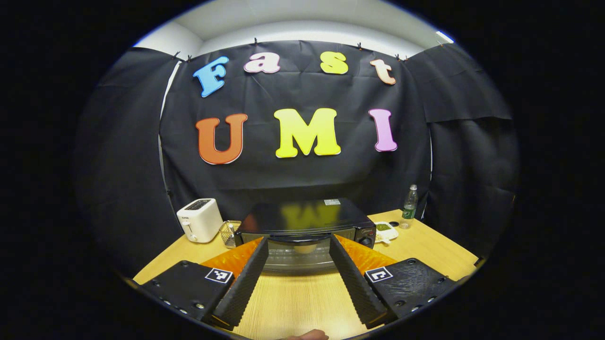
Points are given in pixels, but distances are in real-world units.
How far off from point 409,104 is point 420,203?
756mm

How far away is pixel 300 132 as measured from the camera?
2.391 feet

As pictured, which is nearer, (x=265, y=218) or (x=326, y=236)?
(x=326, y=236)

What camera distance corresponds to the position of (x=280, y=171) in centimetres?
73.5

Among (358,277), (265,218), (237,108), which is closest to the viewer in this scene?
(358,277)

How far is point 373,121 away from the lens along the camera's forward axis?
0.717m

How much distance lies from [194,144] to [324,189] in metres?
0.750

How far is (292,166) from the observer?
74.0 cm

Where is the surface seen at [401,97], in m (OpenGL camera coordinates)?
(0.633, 0.547, -0.671)

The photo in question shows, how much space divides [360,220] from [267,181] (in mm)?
524

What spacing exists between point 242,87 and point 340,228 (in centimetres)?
88.2

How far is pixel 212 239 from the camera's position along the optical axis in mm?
486

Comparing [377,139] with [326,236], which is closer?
[326,236]

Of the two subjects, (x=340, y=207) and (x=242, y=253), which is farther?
(x=340, y=207)

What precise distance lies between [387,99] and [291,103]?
22.82 inches

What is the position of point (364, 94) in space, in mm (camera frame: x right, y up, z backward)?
(365, 508, -688)

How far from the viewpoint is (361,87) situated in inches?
26.92

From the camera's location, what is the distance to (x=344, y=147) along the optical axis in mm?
742

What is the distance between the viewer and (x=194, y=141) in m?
0.652

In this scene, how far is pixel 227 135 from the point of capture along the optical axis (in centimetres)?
69.2

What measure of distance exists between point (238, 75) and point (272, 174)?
0.706 metres

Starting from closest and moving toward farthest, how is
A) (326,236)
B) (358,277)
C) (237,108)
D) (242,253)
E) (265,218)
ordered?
(358,277) < (242,253) < (326,236) < (265,218) < (237,108)

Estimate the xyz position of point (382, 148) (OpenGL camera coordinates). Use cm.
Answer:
(45.2, 15.5, -73.6)
